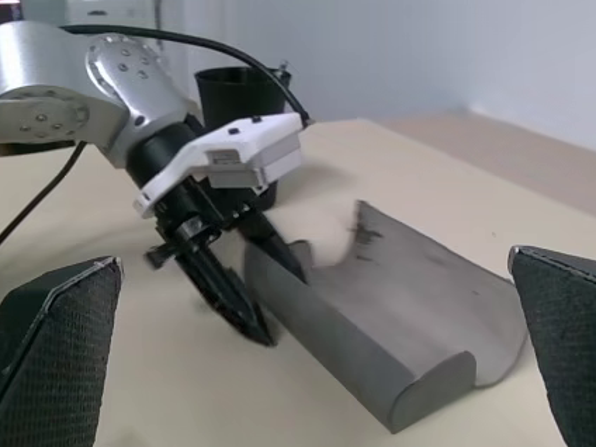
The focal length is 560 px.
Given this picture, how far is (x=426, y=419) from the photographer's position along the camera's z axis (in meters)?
0.291

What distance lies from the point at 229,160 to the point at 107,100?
8.1cm

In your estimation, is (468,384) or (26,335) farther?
(468,384)

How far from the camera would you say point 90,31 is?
0.331 metres

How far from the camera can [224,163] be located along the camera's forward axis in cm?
29.7

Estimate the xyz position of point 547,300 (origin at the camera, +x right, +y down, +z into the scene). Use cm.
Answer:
(4.0, 1.2, 9.2)

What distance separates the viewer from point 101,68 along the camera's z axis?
31.0cm

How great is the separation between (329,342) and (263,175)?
103 millimetres

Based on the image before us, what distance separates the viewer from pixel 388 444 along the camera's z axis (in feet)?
0.899

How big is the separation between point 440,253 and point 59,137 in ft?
0.891

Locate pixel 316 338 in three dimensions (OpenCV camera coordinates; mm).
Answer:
(11, 67, 326)

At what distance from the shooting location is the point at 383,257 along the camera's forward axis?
434 millimetres

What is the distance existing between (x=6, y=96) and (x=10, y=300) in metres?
0.243

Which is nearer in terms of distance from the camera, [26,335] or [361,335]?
[26,335]

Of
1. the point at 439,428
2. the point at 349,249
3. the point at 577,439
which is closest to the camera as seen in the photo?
the point at 577,439

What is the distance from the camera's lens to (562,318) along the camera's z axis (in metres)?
0.087

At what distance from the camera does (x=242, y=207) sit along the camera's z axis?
14.36 inches

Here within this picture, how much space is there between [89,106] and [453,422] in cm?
25.9

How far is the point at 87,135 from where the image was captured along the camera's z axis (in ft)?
1.049

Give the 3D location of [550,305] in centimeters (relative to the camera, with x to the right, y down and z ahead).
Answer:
(4.0, 1.3, 9.0)

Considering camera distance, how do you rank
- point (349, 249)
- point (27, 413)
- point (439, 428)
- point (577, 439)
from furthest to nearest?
point (349, 249), point (439, 428), point (577, 439), point (27, 413)

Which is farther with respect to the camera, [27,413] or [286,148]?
[286,148]

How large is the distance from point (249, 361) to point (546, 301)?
0.835 feet
